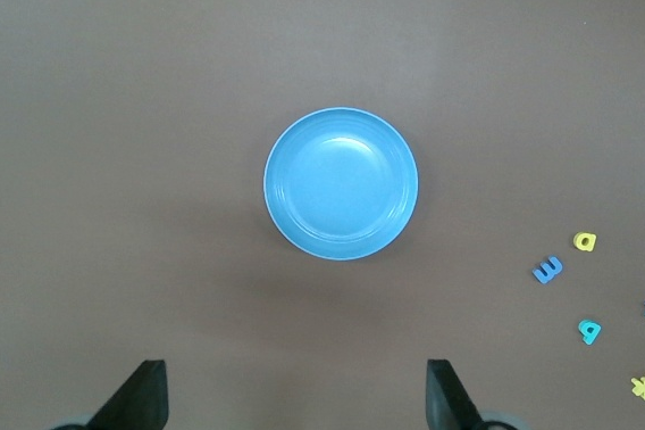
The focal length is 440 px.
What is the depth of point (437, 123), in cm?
57.5
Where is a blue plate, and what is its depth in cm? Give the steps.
Position in the image: (341, 175)
Endpoints: (287, 129), (394, 237)
Span in pixels = √((394 - 287)² + (237 - 129)²) = 152 px
Real span ≈ 19.7 cm
Distance from the camera = focal length × real span / span in pixels = 440 × 19.7 / 152 = 57.0 cm
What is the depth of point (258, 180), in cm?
59.1
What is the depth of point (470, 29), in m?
0.554
